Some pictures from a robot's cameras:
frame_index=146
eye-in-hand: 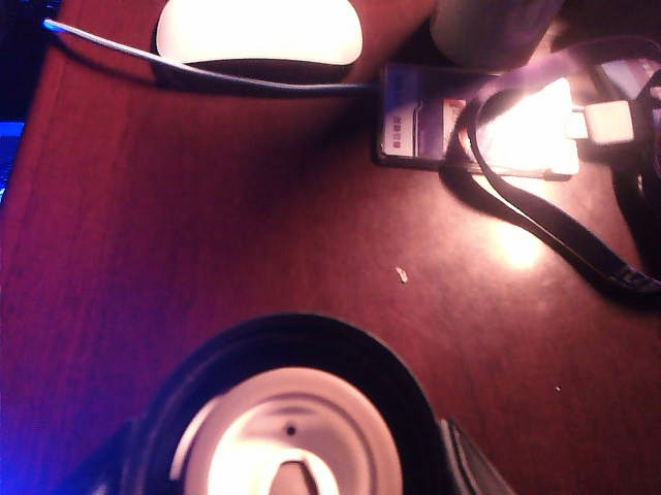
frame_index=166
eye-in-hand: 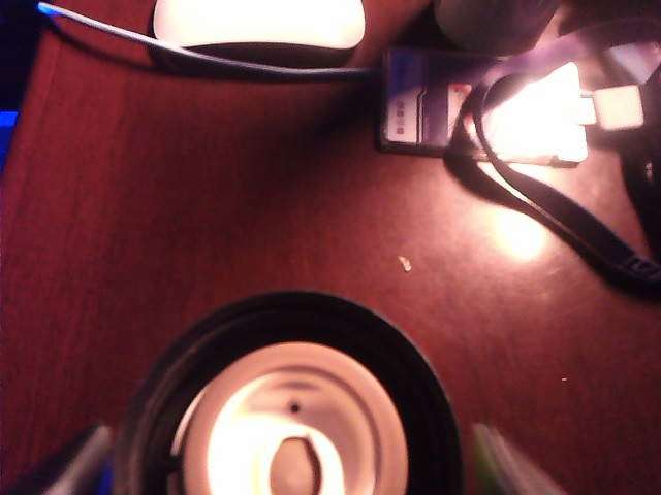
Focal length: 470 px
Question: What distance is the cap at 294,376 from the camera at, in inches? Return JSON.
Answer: {"result_in": 3.5}

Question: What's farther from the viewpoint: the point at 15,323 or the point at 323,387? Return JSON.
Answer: {"result": "point at 15,323"}

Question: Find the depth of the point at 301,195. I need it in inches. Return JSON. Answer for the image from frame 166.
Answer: {"result_in": 9.0}

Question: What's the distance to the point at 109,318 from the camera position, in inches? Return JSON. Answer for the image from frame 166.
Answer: {"result_in": 7.8}

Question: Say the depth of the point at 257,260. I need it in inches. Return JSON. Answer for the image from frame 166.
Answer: {"result_in": 8.4}

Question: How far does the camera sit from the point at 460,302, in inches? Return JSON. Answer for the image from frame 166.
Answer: {"result_in": 8.3}

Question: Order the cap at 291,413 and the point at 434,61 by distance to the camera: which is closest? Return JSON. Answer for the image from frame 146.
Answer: {"result": "cap at 291,413"}

